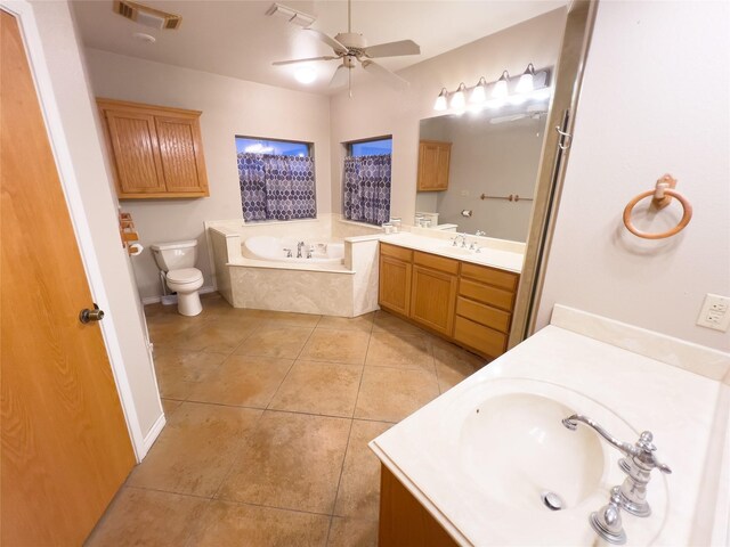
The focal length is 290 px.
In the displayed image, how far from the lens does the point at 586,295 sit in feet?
4.07

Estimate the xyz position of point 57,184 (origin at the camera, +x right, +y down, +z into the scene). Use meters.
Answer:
(-1.19, -0.35, 1.13)

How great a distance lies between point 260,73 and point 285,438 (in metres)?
3.84

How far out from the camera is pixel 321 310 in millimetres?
3346

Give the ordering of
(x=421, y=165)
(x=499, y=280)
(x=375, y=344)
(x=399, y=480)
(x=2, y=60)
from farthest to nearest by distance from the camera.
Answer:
(x=421, y=165), (x=375, y=344), (x=499, y=280), (x=2, y=60), (x=399, y=480)

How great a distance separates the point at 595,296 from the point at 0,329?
6.88 ft

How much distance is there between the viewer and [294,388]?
2.18 m

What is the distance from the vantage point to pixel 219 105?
3588 mm

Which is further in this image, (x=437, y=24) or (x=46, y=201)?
(x=437, y=24)

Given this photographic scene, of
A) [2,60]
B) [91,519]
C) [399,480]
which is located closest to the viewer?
[399,480]

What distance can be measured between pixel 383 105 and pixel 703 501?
392 centimetres

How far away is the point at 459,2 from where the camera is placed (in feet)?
6.84

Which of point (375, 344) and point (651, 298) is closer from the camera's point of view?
point (651, 298)

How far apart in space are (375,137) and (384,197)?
2.59 feet

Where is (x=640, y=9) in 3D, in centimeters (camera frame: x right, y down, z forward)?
(92, -88, 97)

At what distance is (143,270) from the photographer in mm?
3502

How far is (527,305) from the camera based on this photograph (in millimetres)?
1594

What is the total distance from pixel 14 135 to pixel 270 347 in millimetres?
2118

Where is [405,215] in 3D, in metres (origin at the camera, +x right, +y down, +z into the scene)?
(0.50, -0.71, 3.58)

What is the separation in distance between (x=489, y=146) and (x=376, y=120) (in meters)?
1.60

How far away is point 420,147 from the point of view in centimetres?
324

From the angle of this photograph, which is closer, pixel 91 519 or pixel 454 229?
pixel 91 519

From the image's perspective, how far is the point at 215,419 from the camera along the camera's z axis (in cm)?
189
